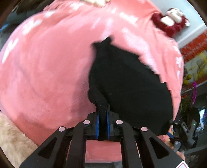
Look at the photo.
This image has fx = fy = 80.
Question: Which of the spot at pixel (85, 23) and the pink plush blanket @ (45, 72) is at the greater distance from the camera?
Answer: the spot at pixel (85, 23)

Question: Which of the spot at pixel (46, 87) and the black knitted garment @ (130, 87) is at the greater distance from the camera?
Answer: the black knitted garment @ (130, 87)

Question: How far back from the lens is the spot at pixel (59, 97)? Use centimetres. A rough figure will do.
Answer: about 13 centimetres

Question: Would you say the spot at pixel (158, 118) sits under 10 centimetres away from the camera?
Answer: no

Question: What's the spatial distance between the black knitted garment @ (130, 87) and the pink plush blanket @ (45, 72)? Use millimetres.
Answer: about 189 millimetres

